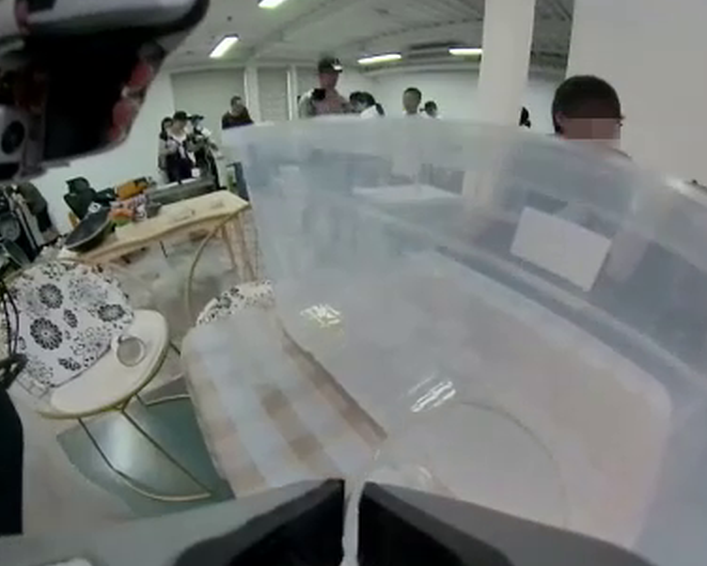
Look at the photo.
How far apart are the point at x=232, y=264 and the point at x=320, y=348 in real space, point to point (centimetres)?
About 276.7 centimetres.
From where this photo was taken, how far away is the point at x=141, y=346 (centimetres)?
About 64.8 centimetres.
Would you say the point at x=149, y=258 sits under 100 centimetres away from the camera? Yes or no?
No.
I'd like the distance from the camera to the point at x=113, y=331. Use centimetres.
About 69.0 centimetres.
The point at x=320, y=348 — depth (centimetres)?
About 41.4 centimetres.
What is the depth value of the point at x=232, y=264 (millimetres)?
About 2880 millimetres.
